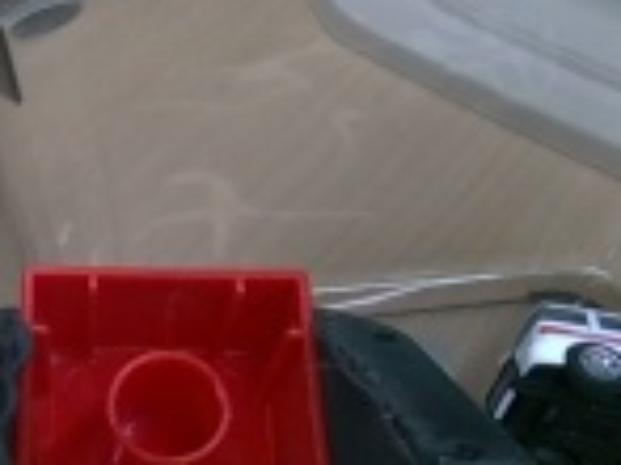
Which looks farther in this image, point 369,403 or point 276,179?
point 276,179

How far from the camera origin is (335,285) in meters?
0.337

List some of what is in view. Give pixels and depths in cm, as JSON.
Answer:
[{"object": "bin", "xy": [458, 107], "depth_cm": 39.8}, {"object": "red brick", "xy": [171, 433], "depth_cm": 11.3}]

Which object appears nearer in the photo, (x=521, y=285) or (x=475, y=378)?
(x=475, y=378)

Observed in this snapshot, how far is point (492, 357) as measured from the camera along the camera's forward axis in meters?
0.325

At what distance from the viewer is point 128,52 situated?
0.790 ft

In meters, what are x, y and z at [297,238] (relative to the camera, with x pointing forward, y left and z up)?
(0.348, 0.006, -0.003)

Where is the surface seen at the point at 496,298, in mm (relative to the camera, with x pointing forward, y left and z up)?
(340, -61, -24)

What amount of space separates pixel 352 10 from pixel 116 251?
12.8 cm

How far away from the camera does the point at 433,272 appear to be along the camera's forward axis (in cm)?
34.6

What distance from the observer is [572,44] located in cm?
41.1

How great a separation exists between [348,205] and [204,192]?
0.176 ft

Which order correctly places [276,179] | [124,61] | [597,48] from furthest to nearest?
[597,48], [276,179], [124,61]

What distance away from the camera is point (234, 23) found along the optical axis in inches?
9.69

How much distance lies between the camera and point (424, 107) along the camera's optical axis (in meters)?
0.397

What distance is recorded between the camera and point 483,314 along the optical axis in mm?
335

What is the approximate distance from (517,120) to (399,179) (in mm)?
54

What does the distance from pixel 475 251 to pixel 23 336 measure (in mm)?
264
